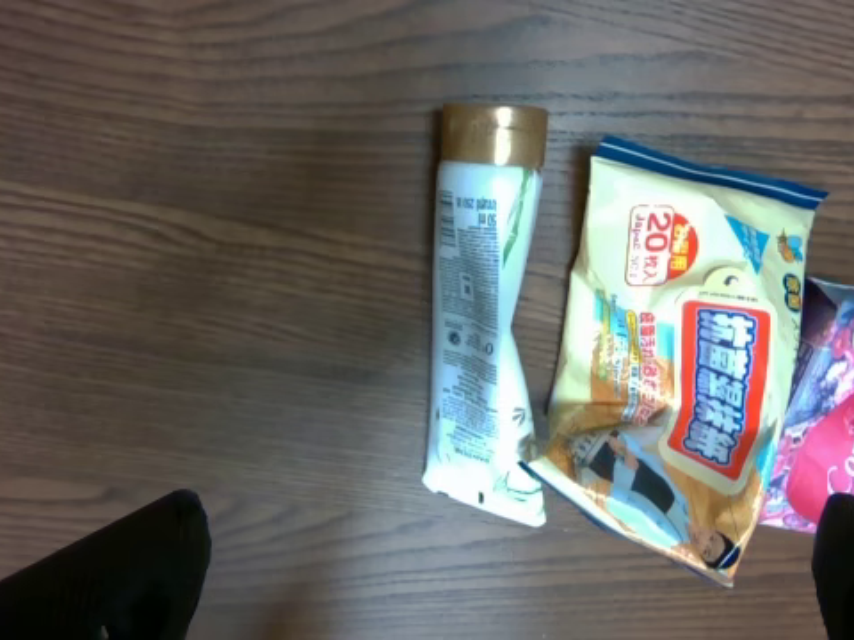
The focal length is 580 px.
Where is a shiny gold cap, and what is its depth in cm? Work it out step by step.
Pixel: (493, 134)
Edge pixels: (441, 131), (544, 138)
Apparent size = √((544 − 441)² + (138 − 131)²) = 103 px
Physical size ≈ 4.6 cm
Distance = focal length × physical size / apparent size = 580 × 4.6 / 103 = 25.9 cm
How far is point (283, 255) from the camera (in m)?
0.30
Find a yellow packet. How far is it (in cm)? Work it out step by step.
Pixel: (687, 274)
Edge pixels: (636, 540), (712, 168)
Apparent size = √((712 − 636)² + (540 − 168)²) = 380 px
Physical size ≈ 18.6 cm
Distance = focal length × physical size / apparent size = 580 × 18.6 / 380 = 28.4 cm
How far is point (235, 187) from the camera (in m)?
0.28
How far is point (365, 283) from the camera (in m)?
0.30
